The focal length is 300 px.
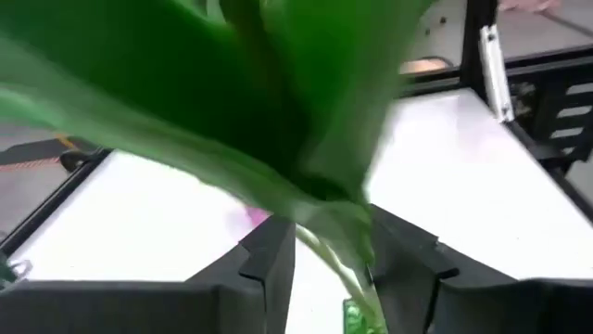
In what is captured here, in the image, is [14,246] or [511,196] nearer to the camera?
[511,196]

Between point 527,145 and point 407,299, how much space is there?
16.52 inches

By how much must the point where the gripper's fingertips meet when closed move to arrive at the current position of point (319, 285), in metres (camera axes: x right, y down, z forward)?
(0.010, 0.095, 0.188)

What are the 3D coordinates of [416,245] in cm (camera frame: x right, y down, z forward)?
(2.8, 1.8, 7.2)

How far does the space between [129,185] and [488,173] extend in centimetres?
55.0

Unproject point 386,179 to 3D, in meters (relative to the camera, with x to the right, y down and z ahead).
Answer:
(0.116, 0.013, 0.396)

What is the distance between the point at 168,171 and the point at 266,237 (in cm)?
50.4

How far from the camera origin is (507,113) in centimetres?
44.0

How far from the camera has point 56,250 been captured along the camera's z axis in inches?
16.72

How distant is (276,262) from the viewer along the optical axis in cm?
7.1

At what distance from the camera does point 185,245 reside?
37.9 cm

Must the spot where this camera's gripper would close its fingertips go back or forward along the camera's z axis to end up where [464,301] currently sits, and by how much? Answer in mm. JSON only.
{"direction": "back", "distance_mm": 60}

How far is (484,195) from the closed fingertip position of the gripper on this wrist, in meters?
0.30

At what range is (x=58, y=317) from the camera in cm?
3.5

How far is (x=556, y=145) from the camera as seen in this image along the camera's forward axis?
21.94 inches

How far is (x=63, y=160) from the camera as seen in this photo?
23.88 inches

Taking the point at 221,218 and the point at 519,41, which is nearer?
the point at 221,218

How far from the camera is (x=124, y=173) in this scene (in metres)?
0.56

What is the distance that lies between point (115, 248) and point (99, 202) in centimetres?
13.9

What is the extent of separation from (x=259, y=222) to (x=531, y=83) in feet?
1.68

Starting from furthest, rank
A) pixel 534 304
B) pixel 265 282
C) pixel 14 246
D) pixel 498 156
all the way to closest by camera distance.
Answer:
pixel 14 246
pixel 498 156
pixel 265 282
pixel 534 304

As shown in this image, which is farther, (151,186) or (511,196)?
(151,186)

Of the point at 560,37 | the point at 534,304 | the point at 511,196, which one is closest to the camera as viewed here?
the point at 534,304

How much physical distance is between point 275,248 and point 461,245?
0.29 meters

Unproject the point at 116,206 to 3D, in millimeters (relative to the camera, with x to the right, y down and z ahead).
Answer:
(-293, 59, 478)

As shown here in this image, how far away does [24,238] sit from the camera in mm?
459

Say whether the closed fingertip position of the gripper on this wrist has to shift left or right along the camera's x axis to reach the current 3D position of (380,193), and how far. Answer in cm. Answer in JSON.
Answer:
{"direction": "right", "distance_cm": 9.2}
